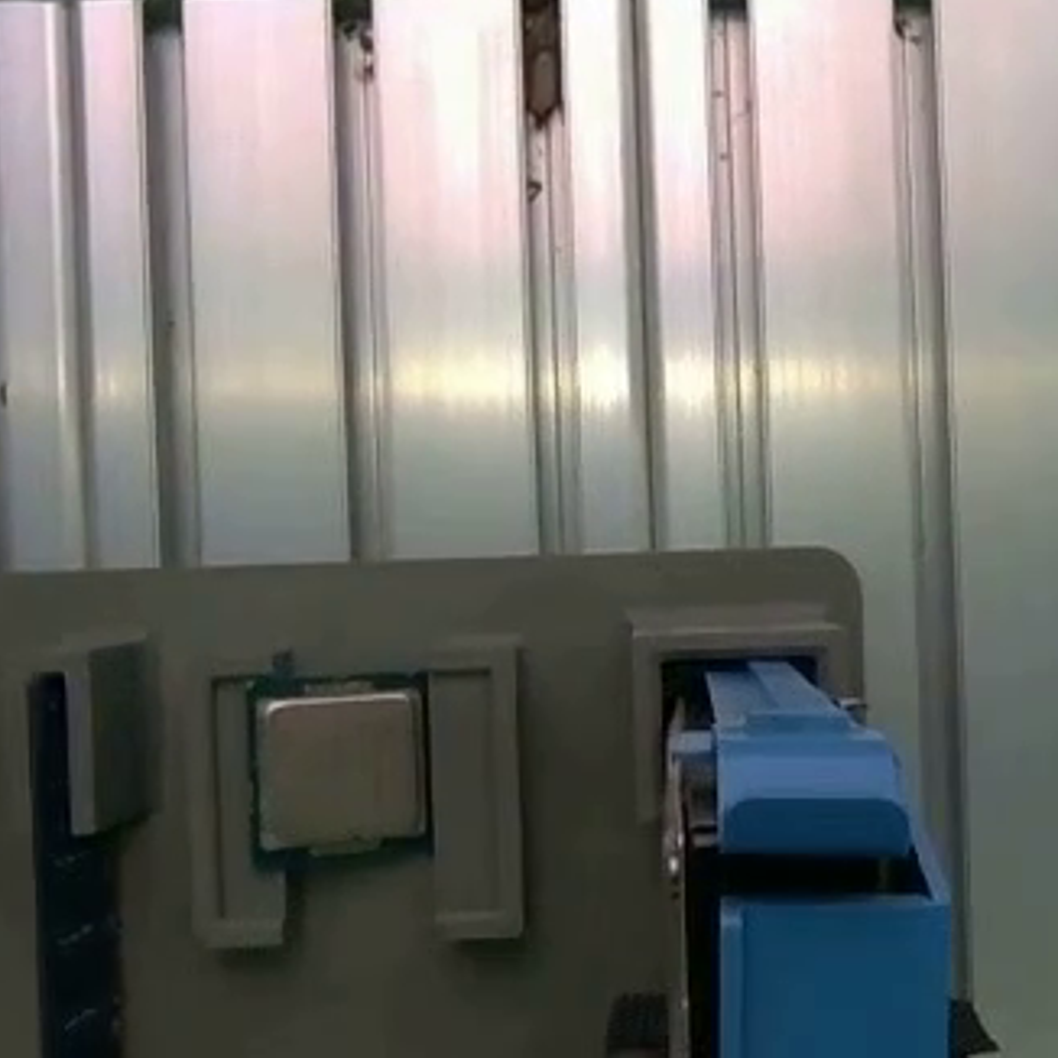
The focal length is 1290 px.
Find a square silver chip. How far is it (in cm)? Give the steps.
Position in the image: (339, 751)
Opposite edges: (257, 775), (419, 764)
Size in the image = √((419 − 257)² + (775 − 764)²) = 162 px
Real size ≈ 3.1 cm
Depth = focal length × real size / size in the image = 1290 × 3.1 / 162 = 24.7 cm
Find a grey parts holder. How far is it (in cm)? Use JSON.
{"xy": [391, 946], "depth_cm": 26.4}
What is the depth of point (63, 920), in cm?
24.5
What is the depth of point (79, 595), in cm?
26.3
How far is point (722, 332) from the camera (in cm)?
27.7
